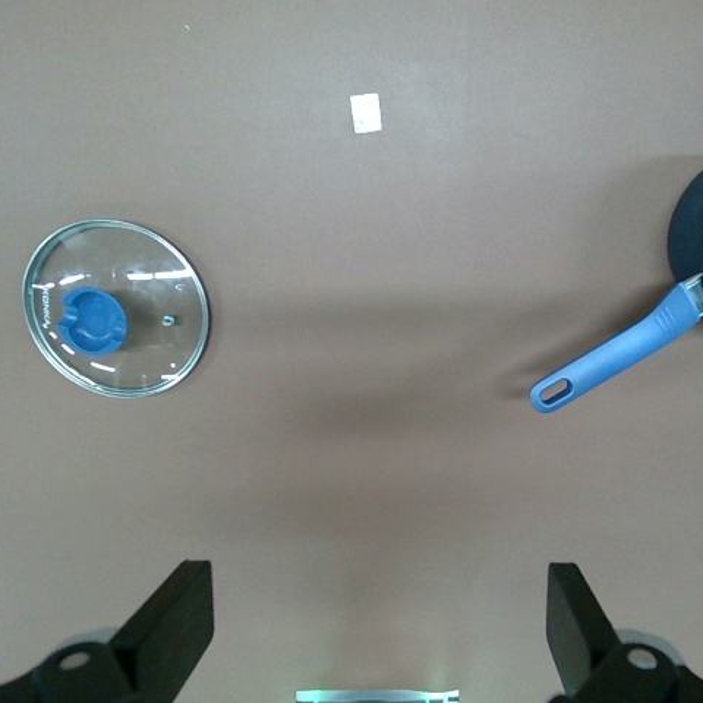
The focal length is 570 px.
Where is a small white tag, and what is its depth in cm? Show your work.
Pixel: (366, 113)
Opposite edges: (364, 95), (368, 132)
Size in pixels = sqrt((368 - 364)^2 + (132 - 95)^2) = 37 px
Physical size ≈ 3.2 cm
Distance from the camera = focal length * physical size / size in pixels = 570 * 3.2 / 37 = 49.3 cm
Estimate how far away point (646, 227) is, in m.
0.528
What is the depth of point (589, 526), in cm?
61.1
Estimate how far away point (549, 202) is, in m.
0.520
